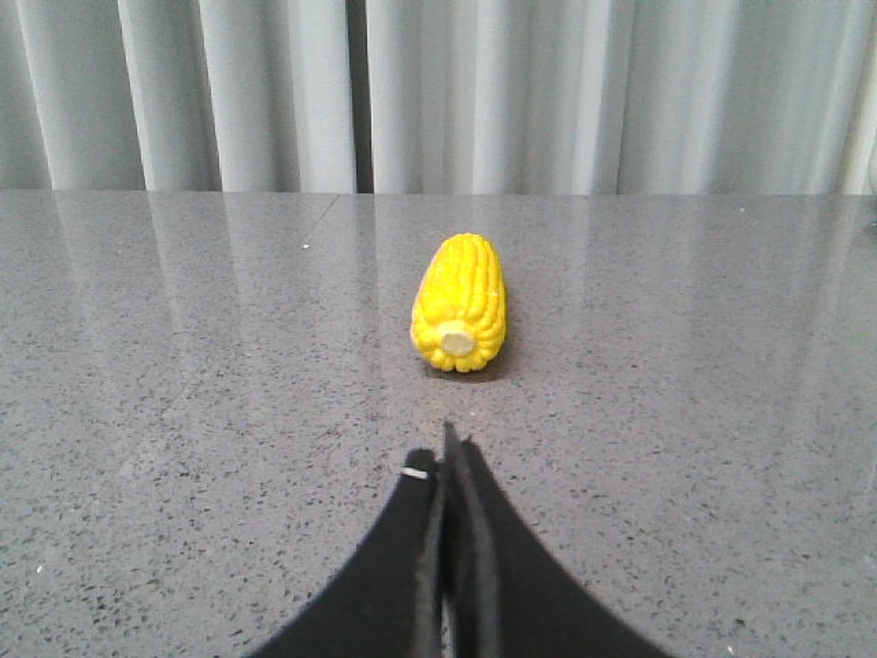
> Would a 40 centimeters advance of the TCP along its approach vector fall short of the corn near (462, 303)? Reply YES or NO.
NO
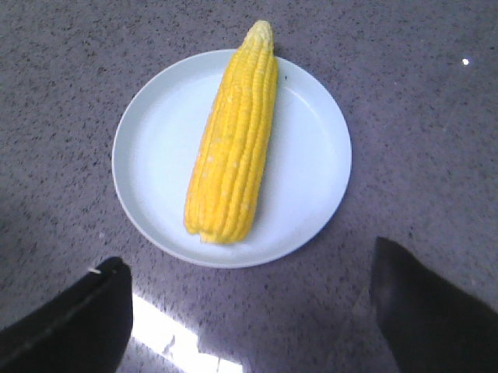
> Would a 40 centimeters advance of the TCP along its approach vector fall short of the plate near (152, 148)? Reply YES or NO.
NO
